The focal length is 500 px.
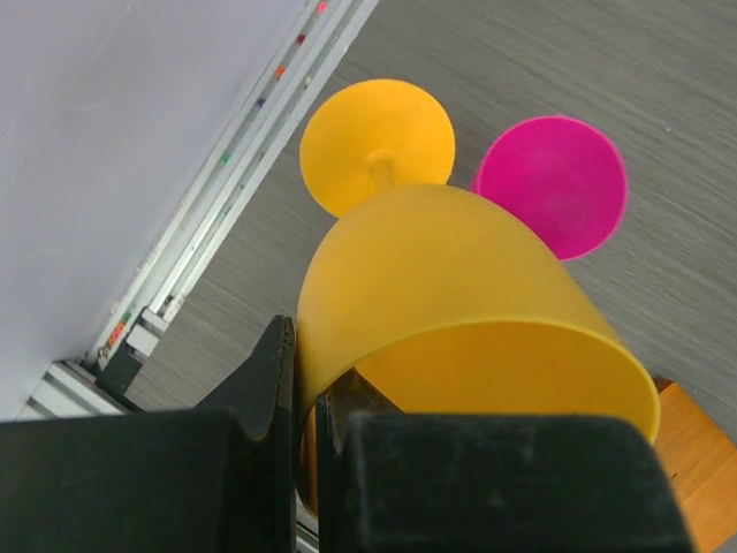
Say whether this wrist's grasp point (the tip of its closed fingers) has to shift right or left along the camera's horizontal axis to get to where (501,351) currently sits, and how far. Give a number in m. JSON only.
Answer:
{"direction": "right", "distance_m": 0.059}

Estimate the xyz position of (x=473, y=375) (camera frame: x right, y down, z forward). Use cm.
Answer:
(3.3, 3.2, 16.3)

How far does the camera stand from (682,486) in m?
0.428

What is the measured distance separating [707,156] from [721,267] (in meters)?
0.098

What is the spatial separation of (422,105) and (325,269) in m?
0.135

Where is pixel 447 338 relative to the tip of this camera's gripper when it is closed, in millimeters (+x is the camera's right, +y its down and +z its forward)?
(44, 2, 22)

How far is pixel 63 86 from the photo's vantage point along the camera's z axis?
0.920ft

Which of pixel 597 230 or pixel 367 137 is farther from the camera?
pixel 597 230

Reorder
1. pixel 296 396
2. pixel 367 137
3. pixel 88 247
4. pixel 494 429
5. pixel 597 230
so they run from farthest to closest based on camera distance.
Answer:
pixel 88 247 > pixel 597 230 > pixel 367 137 > pixel 296 396 > pixel 494 429

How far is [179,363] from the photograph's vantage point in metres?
0.456

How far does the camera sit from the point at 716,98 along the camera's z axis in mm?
462

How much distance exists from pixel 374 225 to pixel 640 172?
16.42 inches

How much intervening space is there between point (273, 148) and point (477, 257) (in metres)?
0.393

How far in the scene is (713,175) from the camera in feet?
1.507

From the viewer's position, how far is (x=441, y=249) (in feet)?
0.366

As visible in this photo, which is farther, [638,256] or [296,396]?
[638,256]

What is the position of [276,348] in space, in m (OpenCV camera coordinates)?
(-0.022, 0.017, 0.116)

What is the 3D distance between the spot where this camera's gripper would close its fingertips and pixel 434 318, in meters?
0.062

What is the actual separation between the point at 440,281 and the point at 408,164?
15.0 cm

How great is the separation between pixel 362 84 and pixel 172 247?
336 millimetres

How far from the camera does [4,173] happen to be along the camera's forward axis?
0.276 metres

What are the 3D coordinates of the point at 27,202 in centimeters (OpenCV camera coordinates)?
(-22.4, -4.9, 30.5)

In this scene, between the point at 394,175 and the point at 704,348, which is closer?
the point at 394,175

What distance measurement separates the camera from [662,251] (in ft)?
1.500

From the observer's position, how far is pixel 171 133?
413 mm

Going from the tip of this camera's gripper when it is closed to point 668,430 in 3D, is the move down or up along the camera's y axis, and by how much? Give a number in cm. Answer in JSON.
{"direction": "down", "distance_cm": 10.8}

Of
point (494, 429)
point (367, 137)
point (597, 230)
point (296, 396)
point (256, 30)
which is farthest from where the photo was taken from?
point (256, 30)
